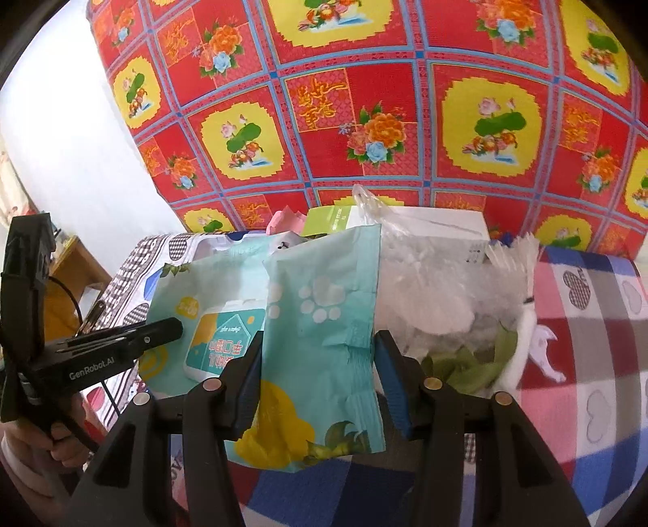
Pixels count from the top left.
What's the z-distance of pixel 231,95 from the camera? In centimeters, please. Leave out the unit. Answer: 21.7
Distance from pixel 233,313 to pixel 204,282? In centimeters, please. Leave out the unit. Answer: 4.9
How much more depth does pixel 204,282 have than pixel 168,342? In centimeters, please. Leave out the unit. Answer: 2.4
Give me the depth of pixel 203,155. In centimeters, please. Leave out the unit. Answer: 29.2
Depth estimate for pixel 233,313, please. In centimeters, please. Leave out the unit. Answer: 15.3
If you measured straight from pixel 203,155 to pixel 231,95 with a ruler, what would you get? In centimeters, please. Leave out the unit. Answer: 10.5
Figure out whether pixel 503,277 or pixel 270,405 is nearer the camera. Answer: pixel 270,405
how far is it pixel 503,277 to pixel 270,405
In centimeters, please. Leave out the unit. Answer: 21.3
